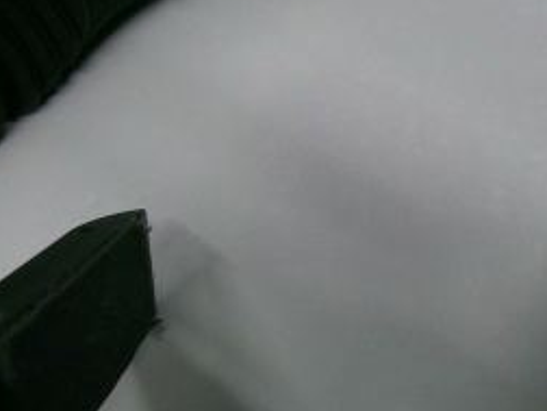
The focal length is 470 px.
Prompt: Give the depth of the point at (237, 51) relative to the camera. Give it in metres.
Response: 0.146 metres.

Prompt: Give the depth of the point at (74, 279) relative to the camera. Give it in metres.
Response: 0.068 metres.

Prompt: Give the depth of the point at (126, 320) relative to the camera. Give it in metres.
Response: 0.084 metres.

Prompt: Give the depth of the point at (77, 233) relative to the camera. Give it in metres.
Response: 0.083 metres.

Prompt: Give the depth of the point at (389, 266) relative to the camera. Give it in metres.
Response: 0.113 metres.

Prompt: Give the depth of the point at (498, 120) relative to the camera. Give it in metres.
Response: 0.121 metres.

